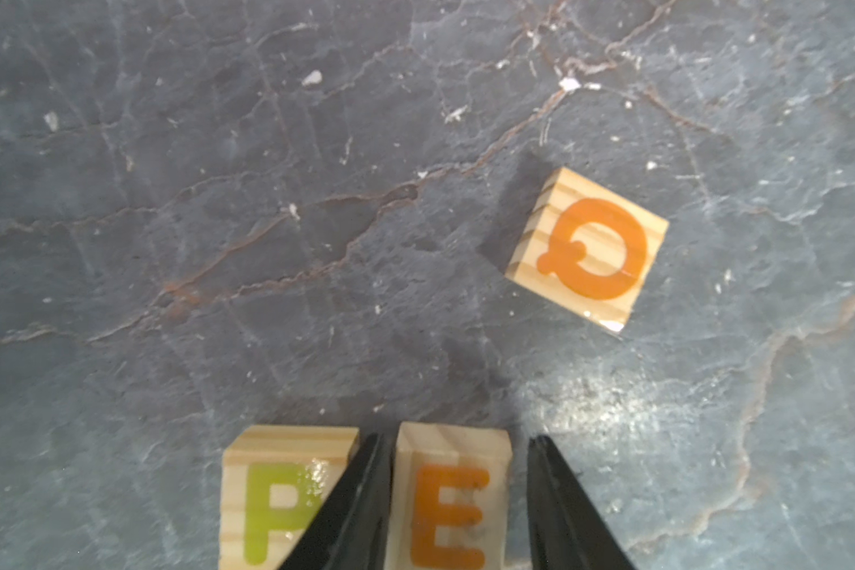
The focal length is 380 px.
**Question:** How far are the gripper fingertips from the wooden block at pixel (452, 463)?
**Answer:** 0.2 cm

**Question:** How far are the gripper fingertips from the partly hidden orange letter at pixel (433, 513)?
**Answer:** 1.3 cm

